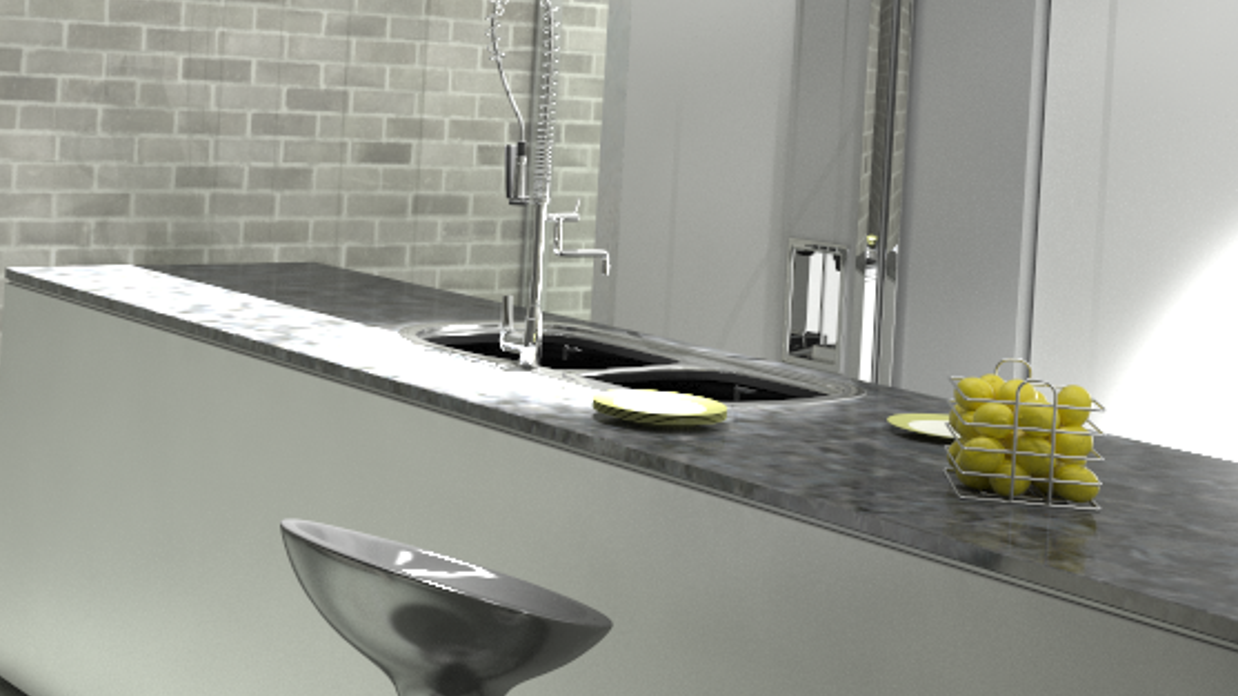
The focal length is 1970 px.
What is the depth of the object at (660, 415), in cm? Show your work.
Endpoints: (594, 412), (725, 416)
Physical span ≈ 21.3 cm
Span in the image = √((725 - 594)² + (416 - 412)²) = 131 px
Depth = focal length × physical span / span in the image = 1970 × 21.3 / 131 = 320.3 cm
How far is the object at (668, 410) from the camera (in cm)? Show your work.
Endpoints: (593, 406), (725, 418)
Physical span ≈ 21.5 cm
Span in the image = √((725 - 593)² + (418 - 406)²) = 133 px
Depth = focal length × physical span / span in the image = 1970 × 21.5 / 133 = 318.5 cm
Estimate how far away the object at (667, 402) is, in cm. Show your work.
Endpoints: (593, 401), (727, 408)
Physical span ≈ 21.8 cm
Span in the image = √((727 - 593)² + (408 - 401)²) = 134 px
Depth = focal length × physical span / span in the image = 1970 × 21.8 / 134 = 320.5 cm
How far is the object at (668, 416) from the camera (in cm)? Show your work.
Endpoints: (593, 412), (725, 416)
Physical span ≈ 21.4 cm
Span in the image = √((725 - 593)² + (416 - 412)²) = 132 px
Depth = focal length × physical span / span in the image = 1970 × 21.4 / 132 = 319.4 cm
